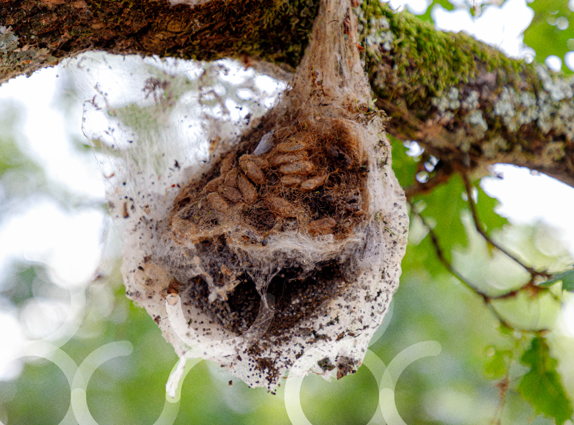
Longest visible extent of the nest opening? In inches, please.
The real-world length of the nest opening comes to approximately 3.3 inches.
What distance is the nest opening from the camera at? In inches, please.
The range from the camera to the nest opening is 9.9 inches.
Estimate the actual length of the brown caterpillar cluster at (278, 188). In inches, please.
The longest measurement of the brown caterpillar cluster at (278, 188) is around 4.1 inches.
